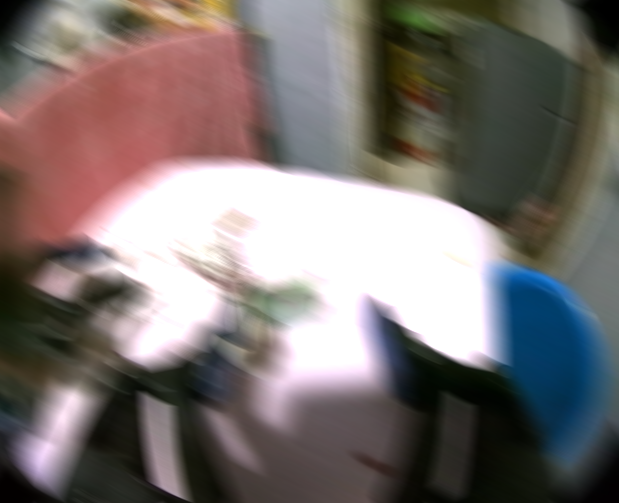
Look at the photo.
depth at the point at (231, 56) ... 0.372 m
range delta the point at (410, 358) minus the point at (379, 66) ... -0.882 m
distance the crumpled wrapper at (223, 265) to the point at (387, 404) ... 0.122 m
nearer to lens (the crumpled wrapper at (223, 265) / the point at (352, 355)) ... The point at (352, 355)
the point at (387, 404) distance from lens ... 0.087 m
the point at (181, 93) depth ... 0.320 m
